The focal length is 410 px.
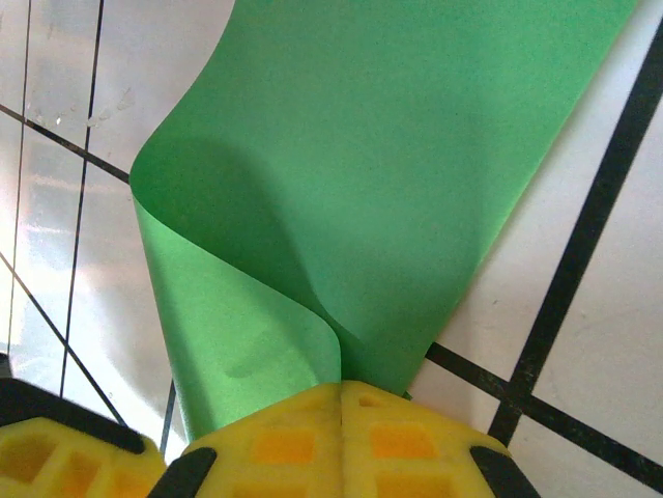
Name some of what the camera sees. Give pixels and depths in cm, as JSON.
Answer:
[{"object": "sheet", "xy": [363, 156], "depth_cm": 9.0}]

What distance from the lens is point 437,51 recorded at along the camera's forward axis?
0.257ft

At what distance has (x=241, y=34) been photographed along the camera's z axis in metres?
0.114

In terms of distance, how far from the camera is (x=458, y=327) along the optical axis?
78 mm

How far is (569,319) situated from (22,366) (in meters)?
0.323

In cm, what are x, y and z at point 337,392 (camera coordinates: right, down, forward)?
(0.1, 2.8, 8.3)

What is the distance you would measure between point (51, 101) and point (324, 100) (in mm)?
194

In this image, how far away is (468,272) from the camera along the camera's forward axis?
76 mm

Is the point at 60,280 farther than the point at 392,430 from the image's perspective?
Yes

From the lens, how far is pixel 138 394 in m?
0.163

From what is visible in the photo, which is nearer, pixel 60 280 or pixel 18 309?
pixel 60 280

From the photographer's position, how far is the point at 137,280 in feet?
0.525

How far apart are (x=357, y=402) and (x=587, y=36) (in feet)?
0.241

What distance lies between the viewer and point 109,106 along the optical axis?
0.171 meters

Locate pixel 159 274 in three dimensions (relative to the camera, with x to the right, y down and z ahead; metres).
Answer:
(-0.053, 0.006, 0.125)

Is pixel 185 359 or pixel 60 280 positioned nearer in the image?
pixel 185 359

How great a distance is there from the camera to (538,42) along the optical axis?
2.66 inches
